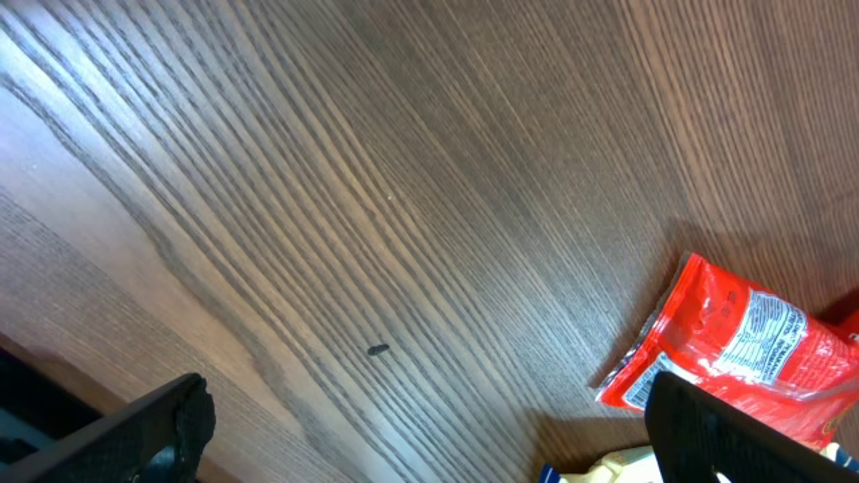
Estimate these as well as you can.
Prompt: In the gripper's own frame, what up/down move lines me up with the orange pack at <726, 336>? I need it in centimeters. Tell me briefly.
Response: You'd move 8.0 centimeters down.

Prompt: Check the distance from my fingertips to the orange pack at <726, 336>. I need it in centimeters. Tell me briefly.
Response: It's 21.9 centimeters.

